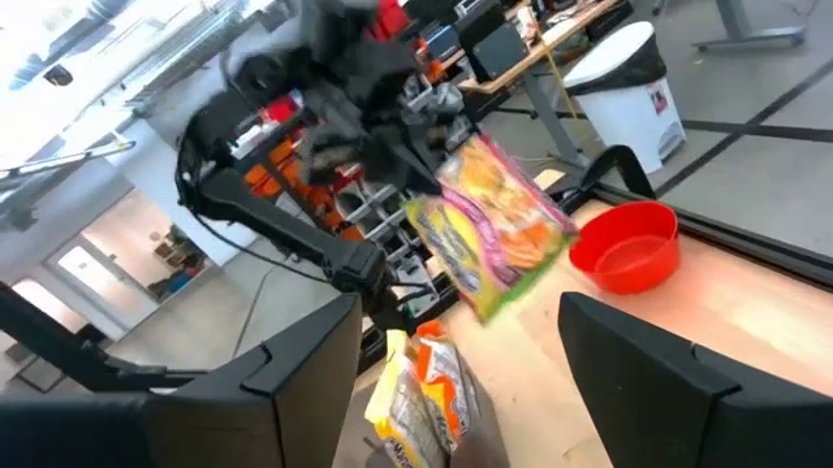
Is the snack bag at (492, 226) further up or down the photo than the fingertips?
The snack bag at (492, 226) is further up in the photo.

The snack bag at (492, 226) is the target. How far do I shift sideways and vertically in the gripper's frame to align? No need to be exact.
The gripper should go 0.05 m right and 0.06 m down.

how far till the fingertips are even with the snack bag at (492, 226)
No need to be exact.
I'd say 0.23 m.

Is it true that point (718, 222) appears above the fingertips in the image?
Yes.

